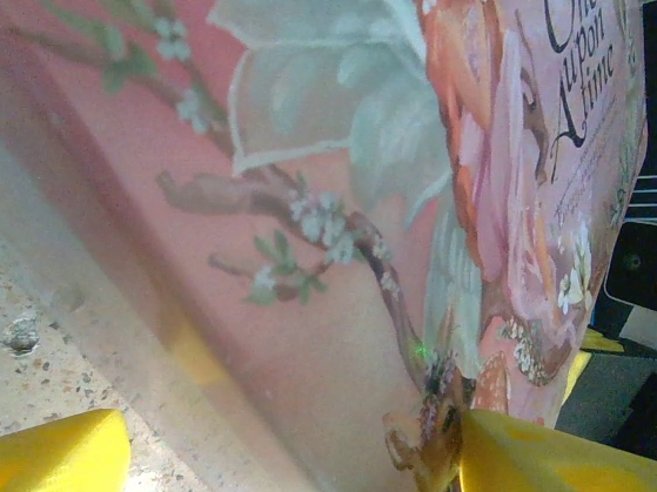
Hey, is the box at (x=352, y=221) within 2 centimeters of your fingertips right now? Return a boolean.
false
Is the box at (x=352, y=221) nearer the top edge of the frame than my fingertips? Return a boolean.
true
